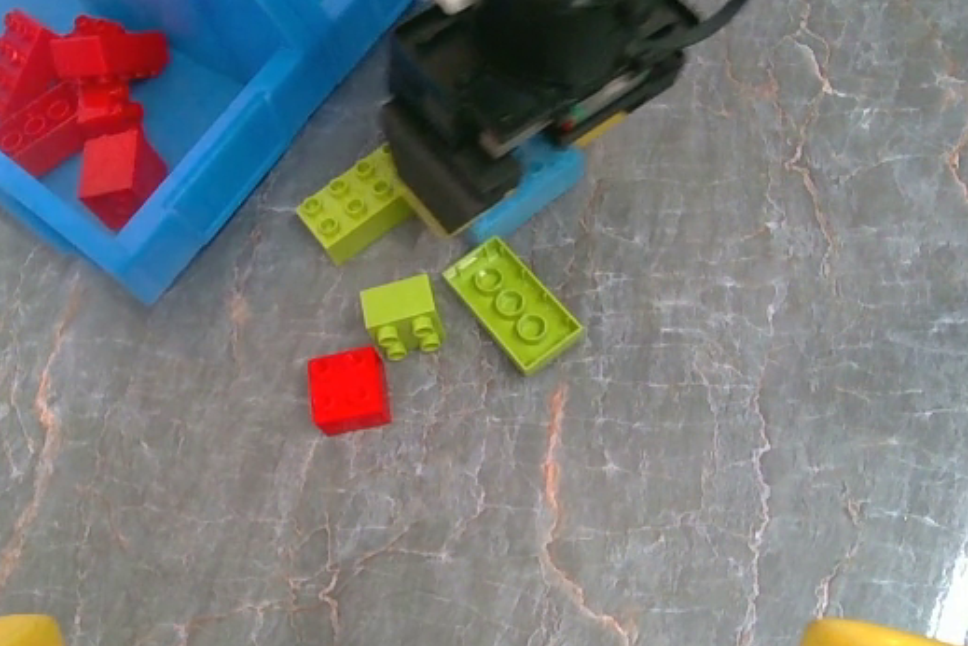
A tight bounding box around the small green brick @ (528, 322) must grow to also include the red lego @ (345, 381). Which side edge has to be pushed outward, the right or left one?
Left
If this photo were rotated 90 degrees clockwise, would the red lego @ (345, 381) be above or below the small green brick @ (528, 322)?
Above
